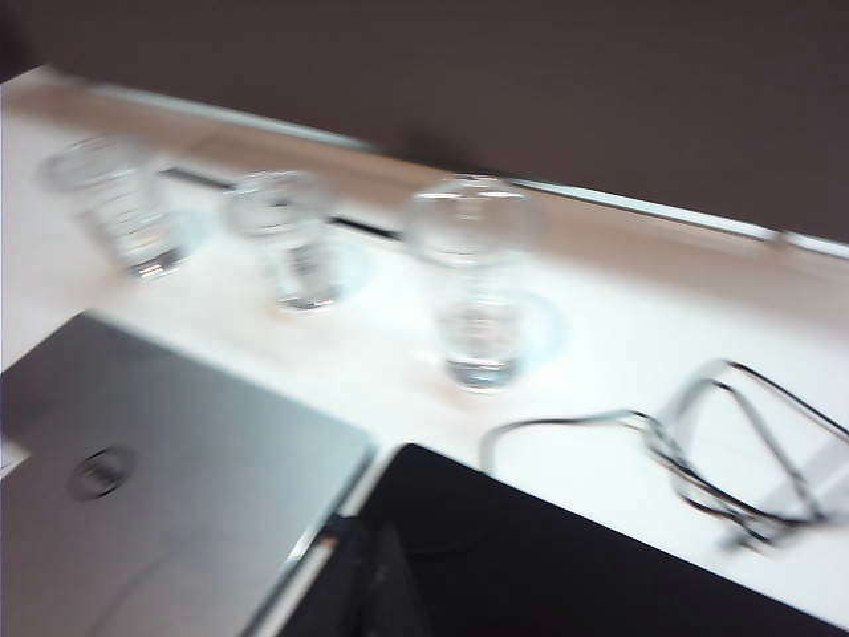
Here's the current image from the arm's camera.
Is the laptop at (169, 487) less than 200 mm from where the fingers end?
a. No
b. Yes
a
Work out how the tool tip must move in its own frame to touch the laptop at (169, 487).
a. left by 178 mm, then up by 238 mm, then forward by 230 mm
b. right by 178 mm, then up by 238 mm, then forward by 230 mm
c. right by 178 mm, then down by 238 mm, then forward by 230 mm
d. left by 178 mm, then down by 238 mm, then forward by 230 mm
d
